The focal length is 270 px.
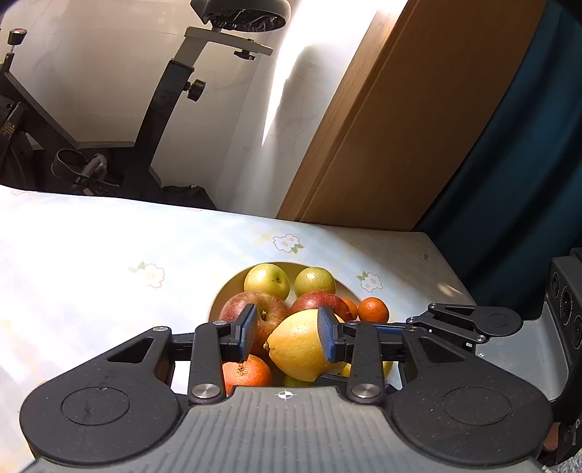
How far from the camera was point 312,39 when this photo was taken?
17.79 inches

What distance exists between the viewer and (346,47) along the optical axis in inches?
13.78

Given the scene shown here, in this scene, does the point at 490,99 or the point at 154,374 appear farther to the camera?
the point at 490,99

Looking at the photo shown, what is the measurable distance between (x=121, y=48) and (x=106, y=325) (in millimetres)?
841

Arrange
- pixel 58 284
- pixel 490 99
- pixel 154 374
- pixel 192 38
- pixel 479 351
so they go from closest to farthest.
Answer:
pixel 154 374 → pixel 479 351 → pixel 58 284 → pixel 490 99 → pixel 192 38

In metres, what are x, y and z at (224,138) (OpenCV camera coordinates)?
(-0.227, -0.397, 0.932)

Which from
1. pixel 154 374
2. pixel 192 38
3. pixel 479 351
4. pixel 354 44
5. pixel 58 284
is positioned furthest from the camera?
pixel 192 38

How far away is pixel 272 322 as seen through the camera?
0.22 m

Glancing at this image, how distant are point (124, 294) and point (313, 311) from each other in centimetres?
18.8

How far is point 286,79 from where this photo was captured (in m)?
0.56

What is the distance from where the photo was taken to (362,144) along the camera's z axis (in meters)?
0.39

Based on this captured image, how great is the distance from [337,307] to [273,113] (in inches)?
21.23

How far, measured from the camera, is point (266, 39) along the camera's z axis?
2.230 ft

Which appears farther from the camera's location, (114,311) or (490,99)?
(490,99)

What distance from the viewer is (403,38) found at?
0.26 meters

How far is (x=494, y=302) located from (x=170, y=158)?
111.3cm

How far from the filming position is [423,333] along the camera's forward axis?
0.298ft

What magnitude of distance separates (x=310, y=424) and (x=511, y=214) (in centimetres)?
64.7

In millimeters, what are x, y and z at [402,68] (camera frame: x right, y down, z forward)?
(163, -250, 297)

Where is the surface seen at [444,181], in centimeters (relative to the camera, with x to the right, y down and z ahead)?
(34.3, -14.1, 51.1)

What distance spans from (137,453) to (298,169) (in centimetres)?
47.2

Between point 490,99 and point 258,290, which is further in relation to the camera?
point 490,99

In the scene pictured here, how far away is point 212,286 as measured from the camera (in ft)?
0.95
